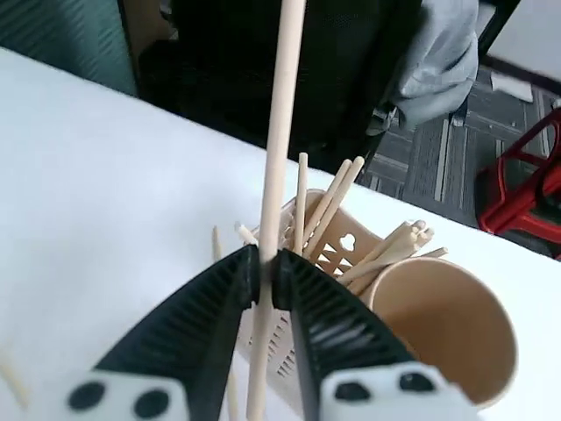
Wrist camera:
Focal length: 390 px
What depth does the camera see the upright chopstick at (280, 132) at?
131 millimeters.

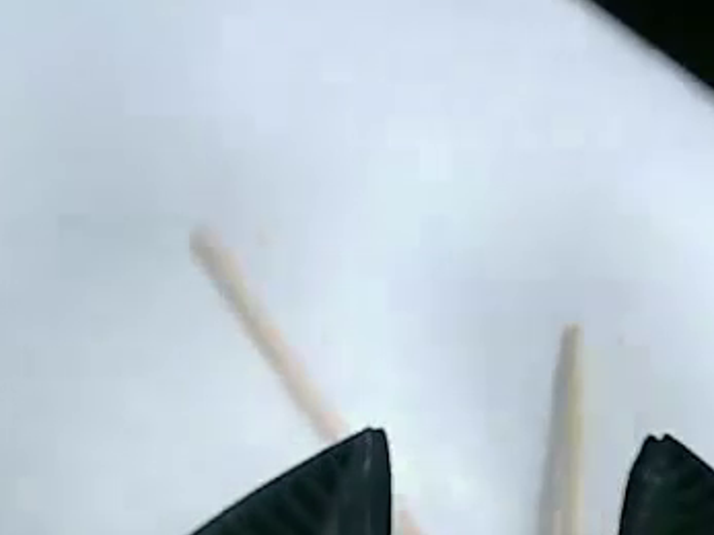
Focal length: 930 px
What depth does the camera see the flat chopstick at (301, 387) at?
297 millimeters.

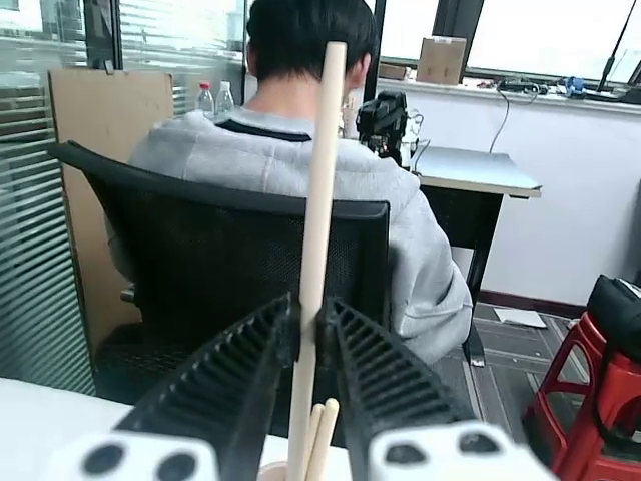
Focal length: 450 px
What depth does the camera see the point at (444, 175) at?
1470 millimeters.

